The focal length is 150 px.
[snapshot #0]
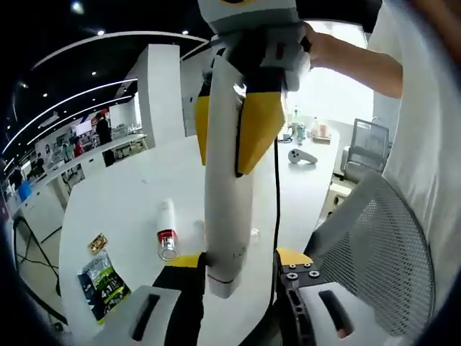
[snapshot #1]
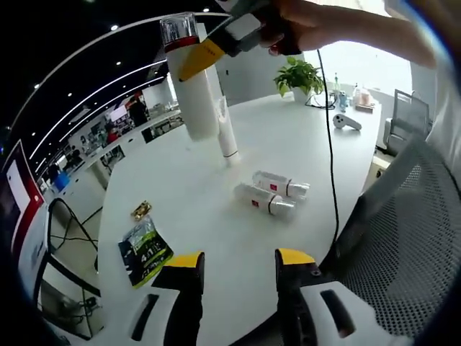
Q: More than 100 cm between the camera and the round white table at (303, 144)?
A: No.
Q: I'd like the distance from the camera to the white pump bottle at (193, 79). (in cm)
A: Approximately 13.1 cm.
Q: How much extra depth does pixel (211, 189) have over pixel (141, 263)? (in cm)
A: Approximately 13.7 cm.
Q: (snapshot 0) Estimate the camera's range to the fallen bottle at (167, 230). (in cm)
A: Approximately 26.6 cm.
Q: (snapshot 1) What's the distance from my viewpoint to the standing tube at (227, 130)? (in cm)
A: Approximately 36.5 cm.
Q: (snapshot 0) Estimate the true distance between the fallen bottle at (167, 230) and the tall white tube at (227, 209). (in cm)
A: Approximately 23.3 cm.
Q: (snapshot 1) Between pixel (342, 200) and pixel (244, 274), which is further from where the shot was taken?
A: Pixel (342, 200).
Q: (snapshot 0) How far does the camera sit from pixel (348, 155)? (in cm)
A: Approximately 121.7 cm.
